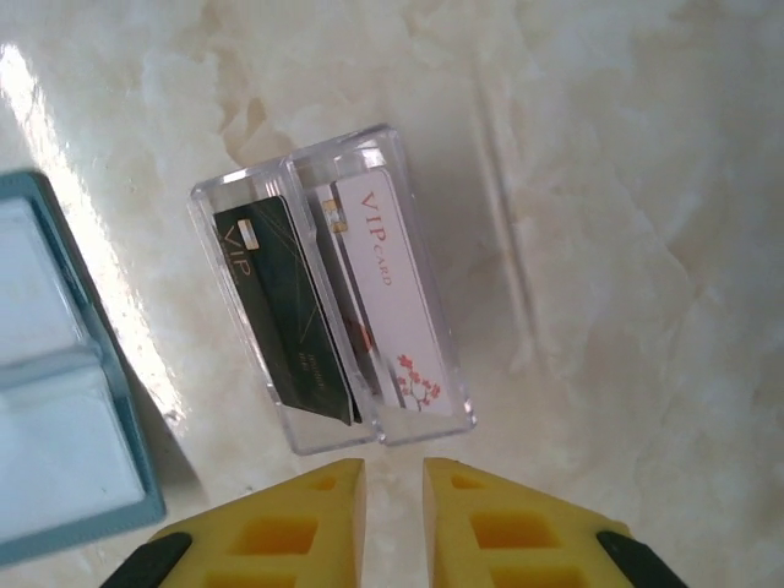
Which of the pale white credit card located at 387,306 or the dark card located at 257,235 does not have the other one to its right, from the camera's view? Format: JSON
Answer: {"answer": "the pale white credit card"}
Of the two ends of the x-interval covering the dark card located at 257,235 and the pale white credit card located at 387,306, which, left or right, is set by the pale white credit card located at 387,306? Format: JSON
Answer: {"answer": "right"}
